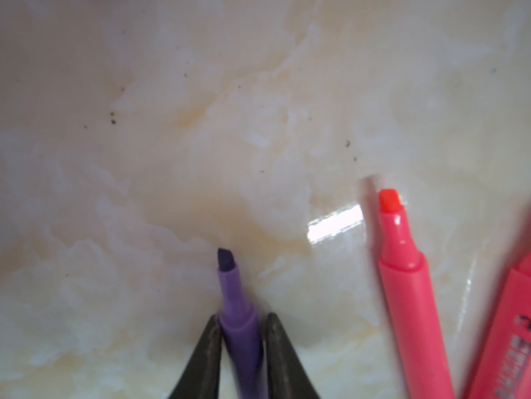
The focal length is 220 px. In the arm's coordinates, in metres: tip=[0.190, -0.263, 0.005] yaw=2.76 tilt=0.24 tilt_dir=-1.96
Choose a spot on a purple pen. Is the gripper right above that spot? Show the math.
Purple pen: pixel (238, 315)
Where the gripper would land: (243, 324)
Error right in the picture ≈ -0.002 m
Error up in the picture ≈ 0.013 m
Picture right, in the arm's axes = (cos(yaw), sin(yaw)) = (cos(2.76), sin(2.76)) = (-0.928, 0.372)
Picture up, in the arm's axes = (-sin(yaw), cos(yaw)) = (-0.372, -0.928)
Move = error right · picture right + error up · picture up = -0.002 · (-0.928, 0.372) + 0.013 · (-0.372, -0.928) = (-0.003, -0.013) m
Goal = tip + move = (0.190, -0.263) + (-0.003, -0.013) = (0.187, -0.276) m
Distance to move = √((-0.003)² + (-0.013)²) = 0.013 m
Lined up (within 0.02 m)? 0.013 < 0.02, so yes
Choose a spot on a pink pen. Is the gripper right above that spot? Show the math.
Pink pen: pixel (404, 268)
Where the gripper would land: (243, 324)
Error right in the picture ≈ 0.054 m
Error up in the picture ≈ 0.032 m
Picture right, in the arm's axes = (cos(yaw), sin(yaw)) = (cos(2.76), sin(2.76)) = (-0.928, 0.372)
Picture up, in the arm's axes = (-sin(yaw), cos(yaw)) = (-0.372, -0.928)
Move = error right · picture right + error up · picture up = 0.054 · (-0.928, 0.372) + 0.032 · (-0.372, -0.928) = (-0.062, -0.010) m
Goal = tip + move = (0.190, -0.263) + (-0.062, -0.010) = (0.128, -0.273) m
Distance to move = √((-0.062)² + (-0.010)²) = 0.063 m
Lined up (within 0.02 m)? 0.063 ≥ 0.02, so no
